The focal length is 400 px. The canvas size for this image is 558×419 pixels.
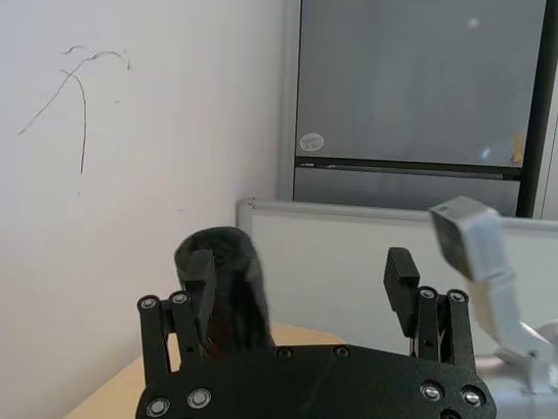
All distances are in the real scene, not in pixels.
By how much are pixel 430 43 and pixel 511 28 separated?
221 mm

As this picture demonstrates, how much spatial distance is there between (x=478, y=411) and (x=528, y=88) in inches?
50.65

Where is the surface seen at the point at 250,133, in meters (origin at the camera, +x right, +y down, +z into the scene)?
(-0.068, -0.181, 0.980)

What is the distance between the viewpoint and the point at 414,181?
1234 mm

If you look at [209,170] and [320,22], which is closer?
[209,170]

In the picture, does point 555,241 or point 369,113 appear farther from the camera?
point 369,113

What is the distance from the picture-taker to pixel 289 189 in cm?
135.1

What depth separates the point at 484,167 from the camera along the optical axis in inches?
46.43

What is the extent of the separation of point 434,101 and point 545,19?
35.8 cm

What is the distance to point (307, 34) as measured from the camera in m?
1.260

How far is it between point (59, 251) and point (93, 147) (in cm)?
12.7

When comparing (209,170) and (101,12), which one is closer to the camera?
(101,12)

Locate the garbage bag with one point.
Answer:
[233, 286]

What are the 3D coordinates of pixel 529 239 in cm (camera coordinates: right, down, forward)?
(50.9, 6.0, 79.0)

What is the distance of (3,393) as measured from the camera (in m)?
0.391

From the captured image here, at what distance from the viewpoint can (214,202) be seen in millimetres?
827

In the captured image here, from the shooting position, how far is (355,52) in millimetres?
1229

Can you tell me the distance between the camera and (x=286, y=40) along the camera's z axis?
1.183 meters
